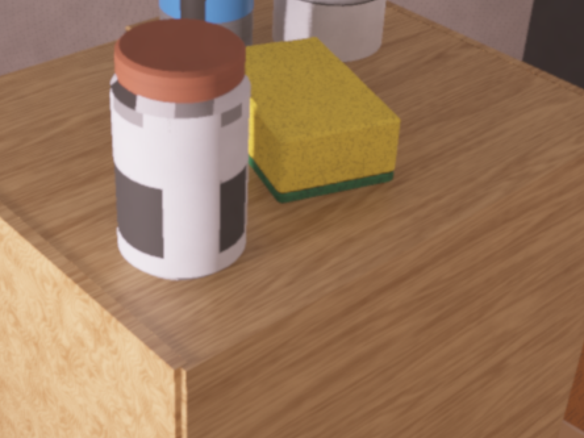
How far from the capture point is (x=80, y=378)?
0.54m

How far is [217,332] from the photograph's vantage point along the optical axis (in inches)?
19.08

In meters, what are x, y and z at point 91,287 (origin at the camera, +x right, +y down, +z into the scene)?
(-0.095, 0.032, 0.506)

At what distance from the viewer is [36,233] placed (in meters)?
0.54

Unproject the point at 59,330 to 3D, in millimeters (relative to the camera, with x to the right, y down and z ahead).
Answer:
(-117, 56, 542)

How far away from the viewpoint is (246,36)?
2.235 ft

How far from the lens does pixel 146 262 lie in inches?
19.89

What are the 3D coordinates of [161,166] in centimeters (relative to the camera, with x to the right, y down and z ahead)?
(-5.8, -2.3, 47.1)

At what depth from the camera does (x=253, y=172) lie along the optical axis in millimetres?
596

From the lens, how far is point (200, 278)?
51.6cm

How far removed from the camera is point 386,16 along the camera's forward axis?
2.555ft

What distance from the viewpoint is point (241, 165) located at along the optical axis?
0.49 metres

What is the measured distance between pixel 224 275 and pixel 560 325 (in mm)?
304
